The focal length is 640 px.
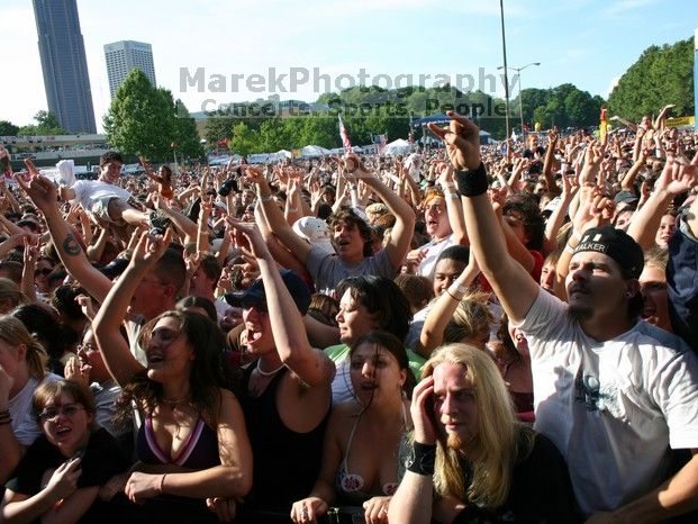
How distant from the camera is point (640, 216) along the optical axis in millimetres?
3134

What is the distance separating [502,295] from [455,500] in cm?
75

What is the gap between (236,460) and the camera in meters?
2.63

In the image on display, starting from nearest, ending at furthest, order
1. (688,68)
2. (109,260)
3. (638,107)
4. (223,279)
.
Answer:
1. (223,279)
2. (109,260)
3. (688,68)
4. (638,107)

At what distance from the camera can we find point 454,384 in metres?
2.22

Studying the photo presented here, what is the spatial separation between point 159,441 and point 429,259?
9.17 ft

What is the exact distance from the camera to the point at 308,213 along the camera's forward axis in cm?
857

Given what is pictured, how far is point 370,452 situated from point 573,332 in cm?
96

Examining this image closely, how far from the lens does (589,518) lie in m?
2.17

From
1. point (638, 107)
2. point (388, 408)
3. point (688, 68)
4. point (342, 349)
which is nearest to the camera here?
point (388, 408)

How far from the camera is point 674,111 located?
62.3 meters

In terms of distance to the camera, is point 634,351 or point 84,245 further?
point 84,245

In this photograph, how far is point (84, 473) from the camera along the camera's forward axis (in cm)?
282

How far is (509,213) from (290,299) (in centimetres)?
266

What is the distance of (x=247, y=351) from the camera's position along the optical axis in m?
3.12

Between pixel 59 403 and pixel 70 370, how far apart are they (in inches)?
16.3

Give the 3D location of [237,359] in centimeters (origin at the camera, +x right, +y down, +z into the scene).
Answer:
(-60, 52, 345)

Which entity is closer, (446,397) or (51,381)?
(446,397)

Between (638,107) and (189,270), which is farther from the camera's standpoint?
(638,107)

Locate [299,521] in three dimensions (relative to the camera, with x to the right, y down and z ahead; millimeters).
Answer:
(-195, 1024, 2545)

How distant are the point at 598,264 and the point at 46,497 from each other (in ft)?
7.94

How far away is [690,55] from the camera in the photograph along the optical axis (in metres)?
61.2

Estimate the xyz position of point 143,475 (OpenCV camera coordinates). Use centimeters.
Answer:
(-86, 89, 270)
